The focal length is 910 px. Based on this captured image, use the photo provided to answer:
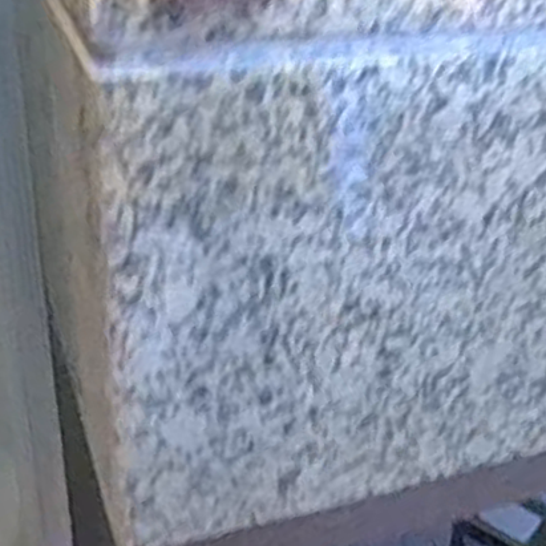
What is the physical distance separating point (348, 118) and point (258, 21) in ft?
0.170

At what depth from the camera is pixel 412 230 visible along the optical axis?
37.4cm

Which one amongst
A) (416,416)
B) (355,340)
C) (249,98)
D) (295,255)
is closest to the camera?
(249,98)

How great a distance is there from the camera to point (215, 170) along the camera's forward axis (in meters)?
0.327

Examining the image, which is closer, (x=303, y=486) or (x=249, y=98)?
(x=249, y=98)

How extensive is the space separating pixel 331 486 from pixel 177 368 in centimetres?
11.6

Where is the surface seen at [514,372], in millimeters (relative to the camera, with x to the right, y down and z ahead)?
(121, 50, 445)

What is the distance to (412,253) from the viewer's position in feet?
1.246

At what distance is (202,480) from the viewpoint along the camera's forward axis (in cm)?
40.8

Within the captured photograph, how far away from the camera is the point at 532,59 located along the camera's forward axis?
34.8cm

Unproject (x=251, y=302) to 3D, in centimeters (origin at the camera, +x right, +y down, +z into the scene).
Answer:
(-0.8, 1.2, 36.5)

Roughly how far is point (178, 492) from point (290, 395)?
6.7 cm

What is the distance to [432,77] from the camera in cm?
33.7

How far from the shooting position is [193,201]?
33.0 centimetres

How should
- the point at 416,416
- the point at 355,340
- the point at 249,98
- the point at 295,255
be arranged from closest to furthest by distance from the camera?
1. the point at 249,98
2. the point at 295,255
3. the point at 355,340
4. the point at 416,416

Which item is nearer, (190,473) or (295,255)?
(295,255)

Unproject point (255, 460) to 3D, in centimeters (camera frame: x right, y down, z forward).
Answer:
(-0.8, 8.5, 41.2)

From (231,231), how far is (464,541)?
541mm

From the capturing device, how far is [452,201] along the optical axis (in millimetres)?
373

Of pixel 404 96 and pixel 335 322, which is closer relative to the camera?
pixel 404 96

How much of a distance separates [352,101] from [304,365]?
0.120 metres

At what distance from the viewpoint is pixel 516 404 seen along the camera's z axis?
0.459 m

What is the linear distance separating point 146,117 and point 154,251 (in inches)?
2.09
